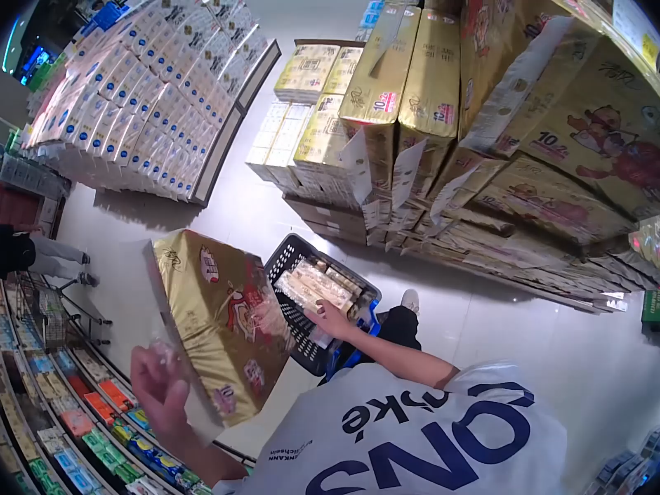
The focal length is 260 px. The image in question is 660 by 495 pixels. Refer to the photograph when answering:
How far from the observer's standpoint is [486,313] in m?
1.230

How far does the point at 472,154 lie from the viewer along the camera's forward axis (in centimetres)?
31.8

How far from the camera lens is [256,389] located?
301 mm

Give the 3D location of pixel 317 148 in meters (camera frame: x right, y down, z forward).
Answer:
(-0.028, -0.229, 0.562)

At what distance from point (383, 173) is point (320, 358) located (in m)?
0.756

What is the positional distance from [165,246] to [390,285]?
4.226 feet

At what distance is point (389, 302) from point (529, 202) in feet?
3.392

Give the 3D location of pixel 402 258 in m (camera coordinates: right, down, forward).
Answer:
(0.417, 0.064, 1.427)

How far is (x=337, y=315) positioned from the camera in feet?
1.929

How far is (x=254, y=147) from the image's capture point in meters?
0.656

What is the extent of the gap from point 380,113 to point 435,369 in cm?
43.9

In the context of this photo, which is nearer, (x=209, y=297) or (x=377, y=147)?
(x=209, y=297)

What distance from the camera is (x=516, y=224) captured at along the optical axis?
1.700ft

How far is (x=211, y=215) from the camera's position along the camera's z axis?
1.813 metres

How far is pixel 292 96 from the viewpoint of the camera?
2.129 ft

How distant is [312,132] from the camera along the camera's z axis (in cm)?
57.3

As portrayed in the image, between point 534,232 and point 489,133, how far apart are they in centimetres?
41.8

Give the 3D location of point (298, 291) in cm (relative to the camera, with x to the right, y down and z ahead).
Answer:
(-14.3, 19.8, 114.4)

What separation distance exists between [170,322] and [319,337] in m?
0.874
